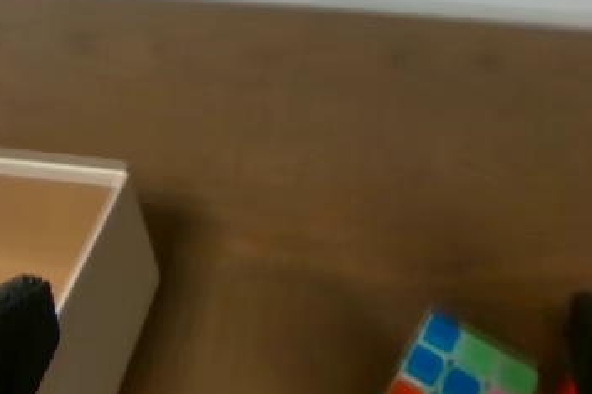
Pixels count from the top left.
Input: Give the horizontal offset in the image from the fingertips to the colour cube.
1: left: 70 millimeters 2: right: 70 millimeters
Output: 2
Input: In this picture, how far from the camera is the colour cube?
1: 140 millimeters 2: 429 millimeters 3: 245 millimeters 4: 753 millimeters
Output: 3
